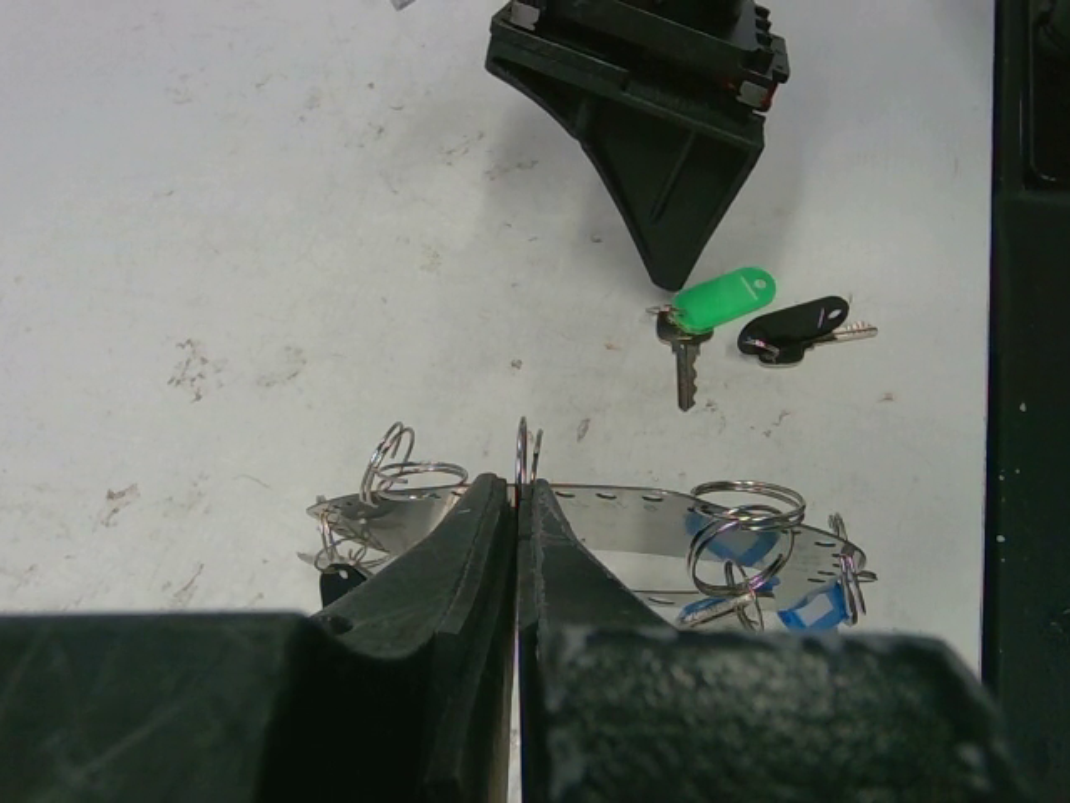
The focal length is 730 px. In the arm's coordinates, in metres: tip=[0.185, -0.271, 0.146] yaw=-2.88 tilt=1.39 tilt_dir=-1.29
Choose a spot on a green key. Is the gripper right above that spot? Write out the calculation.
Green key: at (734, 293)
Going straight down, the gripper lands at: (573, 634)
Error right in the image ≈ 0.074 m
Error up in the image ≈ 0.147 m
Image right, in the arm's axes = (cos(yaw), sin(yaw)) = (cos(-2.88), sin(-2.88)) = (-0.966, -0.259)
Image up, in the arm's axes = (-sin(yaw), cos(yaw)) = (0.259, -0.966)
Move = error right * image right + error up * image up = 0.074 * (-0.966, -0.259) + 0.147 * (0.259, -0.966) = (-0.033, -0.161) m
Goal = tip + move = (0.185, -0.271) + (-0.033, -0.161) = (0.152, -0.432) m
Length of the move = sqrt((-0.033)^2 + (-0.161)^2) = 0.164 m
Lined up (within 0.02 m)? 0.164 >= 0.02, so no
